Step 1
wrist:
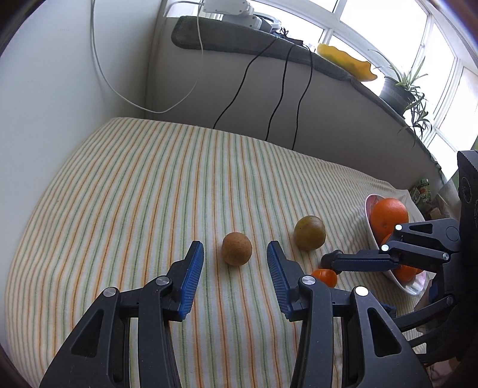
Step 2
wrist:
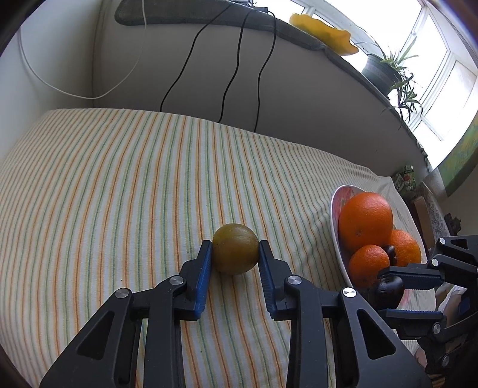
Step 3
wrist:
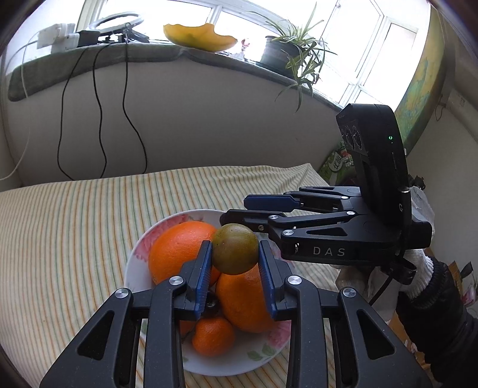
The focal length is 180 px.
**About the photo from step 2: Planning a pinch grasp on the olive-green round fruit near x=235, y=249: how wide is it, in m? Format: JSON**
{"estimate_m": 0.029}

